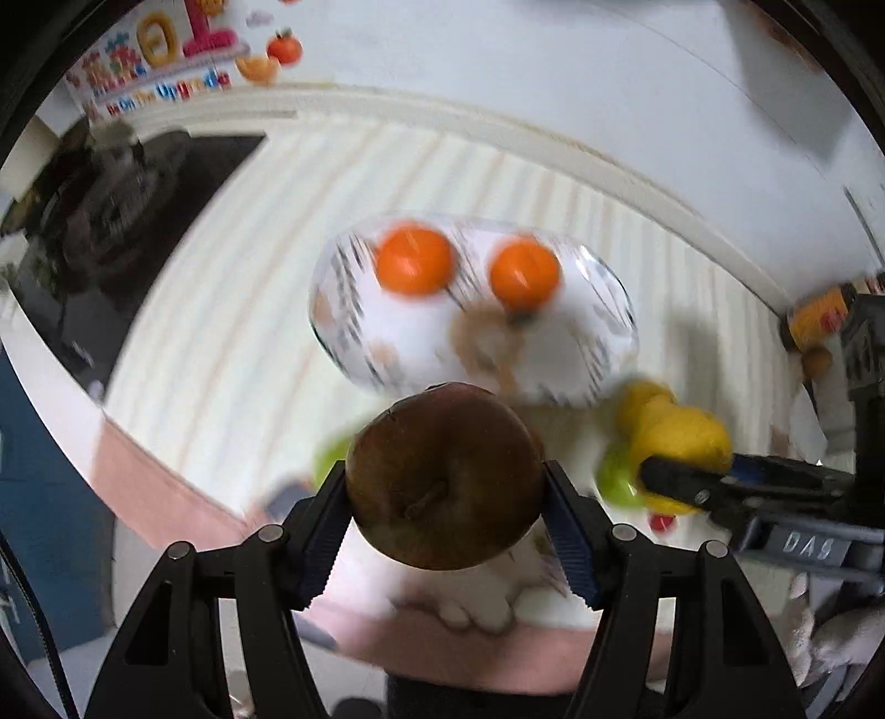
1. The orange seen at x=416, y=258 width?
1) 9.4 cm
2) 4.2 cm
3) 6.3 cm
3)
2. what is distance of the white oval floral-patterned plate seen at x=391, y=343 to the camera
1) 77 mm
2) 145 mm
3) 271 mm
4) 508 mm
3)
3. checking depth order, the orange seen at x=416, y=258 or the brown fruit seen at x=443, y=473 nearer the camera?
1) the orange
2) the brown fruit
2)
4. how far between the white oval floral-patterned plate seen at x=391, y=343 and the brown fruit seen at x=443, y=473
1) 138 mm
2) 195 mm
2)
